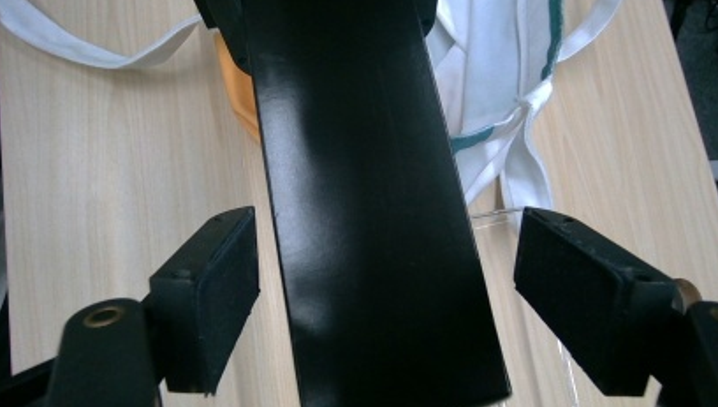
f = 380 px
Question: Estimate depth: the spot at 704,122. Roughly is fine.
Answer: 1.30m

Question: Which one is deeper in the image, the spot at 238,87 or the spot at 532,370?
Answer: the spot at 532,370

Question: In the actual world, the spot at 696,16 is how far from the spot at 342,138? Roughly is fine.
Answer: 1.87m

